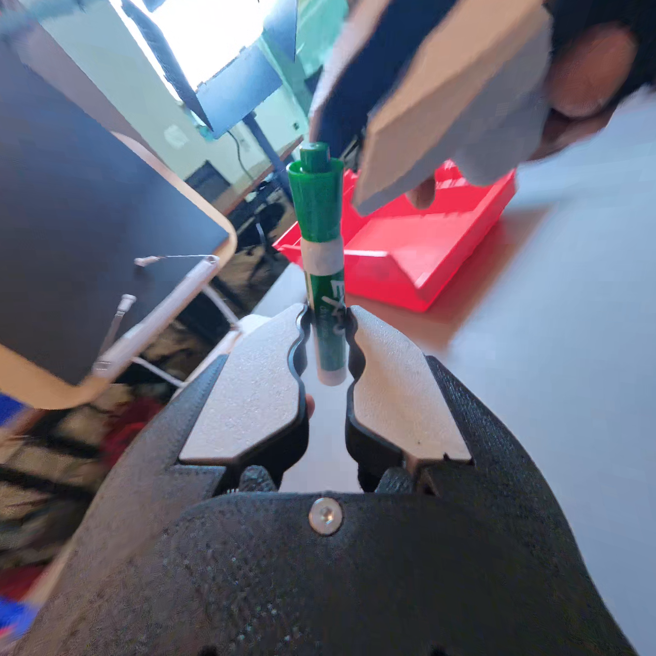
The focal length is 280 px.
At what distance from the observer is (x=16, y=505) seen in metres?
1.930

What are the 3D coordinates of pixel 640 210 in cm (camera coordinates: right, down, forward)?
(30.9, -11.6, 27.2)

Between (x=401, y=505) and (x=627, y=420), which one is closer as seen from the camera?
(x=401, y=505)

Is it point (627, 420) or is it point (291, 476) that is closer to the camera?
point (627, 420)

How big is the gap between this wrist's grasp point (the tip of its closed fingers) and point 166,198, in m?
0.396

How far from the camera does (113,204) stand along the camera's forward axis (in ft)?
1.228

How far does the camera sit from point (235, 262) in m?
3.493

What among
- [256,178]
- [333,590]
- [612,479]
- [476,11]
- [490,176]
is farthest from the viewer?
[256,178]

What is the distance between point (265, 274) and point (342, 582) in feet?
9.042

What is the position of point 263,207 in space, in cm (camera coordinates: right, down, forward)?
(-52.0, -97.7, 223.3)

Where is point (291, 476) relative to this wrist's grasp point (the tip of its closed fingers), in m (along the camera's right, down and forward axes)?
(-0.039, 0.166, 0.146)

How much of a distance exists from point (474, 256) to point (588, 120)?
0.269 metres

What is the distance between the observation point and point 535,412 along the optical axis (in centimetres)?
21.4

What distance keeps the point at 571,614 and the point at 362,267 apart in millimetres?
317

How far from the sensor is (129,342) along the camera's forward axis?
0.349 metres

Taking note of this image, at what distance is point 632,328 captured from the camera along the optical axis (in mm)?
215

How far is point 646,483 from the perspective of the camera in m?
0.163

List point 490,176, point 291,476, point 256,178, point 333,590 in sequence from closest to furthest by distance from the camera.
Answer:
point 333,590 < point 490,176 < point 291,476 < point 256,178

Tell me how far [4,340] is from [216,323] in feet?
5.963

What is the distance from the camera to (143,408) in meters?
1.706

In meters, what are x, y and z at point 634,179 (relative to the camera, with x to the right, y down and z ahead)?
(0.332, -0.161, 0.298)

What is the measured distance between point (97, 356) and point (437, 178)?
52.2 centimetres

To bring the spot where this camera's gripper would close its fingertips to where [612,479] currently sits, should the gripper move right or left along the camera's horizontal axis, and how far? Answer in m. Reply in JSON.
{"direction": "right", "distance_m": 0.177}

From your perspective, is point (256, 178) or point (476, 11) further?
point (256, 178)

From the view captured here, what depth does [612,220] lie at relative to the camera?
282mm

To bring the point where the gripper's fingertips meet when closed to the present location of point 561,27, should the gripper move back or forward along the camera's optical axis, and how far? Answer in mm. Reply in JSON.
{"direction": "back", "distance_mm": 84}

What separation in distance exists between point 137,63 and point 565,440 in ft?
18.678
